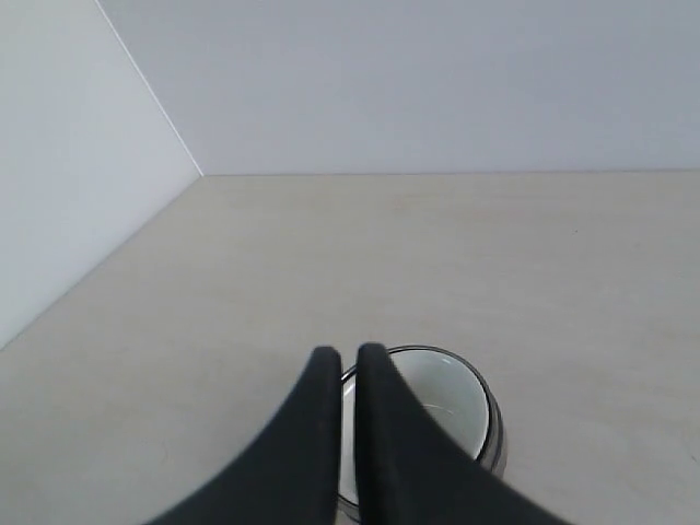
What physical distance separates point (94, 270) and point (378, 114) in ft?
1.967

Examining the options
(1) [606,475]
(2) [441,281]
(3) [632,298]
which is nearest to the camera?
(1) [606,475]

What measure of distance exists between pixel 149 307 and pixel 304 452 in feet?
2.653

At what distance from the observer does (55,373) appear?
77.5cm

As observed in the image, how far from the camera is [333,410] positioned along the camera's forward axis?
3.45 inches

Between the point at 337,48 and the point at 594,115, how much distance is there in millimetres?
341

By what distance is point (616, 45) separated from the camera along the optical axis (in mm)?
563

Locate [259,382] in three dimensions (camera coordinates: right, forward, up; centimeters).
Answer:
(-9.9, 60.4, -16.0)

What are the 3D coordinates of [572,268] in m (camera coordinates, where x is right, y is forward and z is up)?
(0.234, 0.566, -0.031)

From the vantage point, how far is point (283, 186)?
0.997 m

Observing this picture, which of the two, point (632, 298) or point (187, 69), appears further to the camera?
point (187, 69)

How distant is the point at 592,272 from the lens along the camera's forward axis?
550mm

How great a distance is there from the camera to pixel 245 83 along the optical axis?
0.883 metres

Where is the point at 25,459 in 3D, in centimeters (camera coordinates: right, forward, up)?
(-38.3, 64.6, -26.2)

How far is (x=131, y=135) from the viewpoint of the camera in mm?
1000

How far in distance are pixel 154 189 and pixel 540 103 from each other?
73.9cm

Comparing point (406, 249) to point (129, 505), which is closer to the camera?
point (129, 505)

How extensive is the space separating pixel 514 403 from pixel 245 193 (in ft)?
2.314

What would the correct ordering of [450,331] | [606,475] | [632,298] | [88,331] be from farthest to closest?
[88,331], [450,331], [632,298], [606,475]

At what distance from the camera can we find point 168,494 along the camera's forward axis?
20.62 inches

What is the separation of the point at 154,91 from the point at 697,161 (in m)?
0.880

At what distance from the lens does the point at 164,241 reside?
39.38 inches

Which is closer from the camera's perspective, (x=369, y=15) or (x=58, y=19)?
(x=369, y=15)
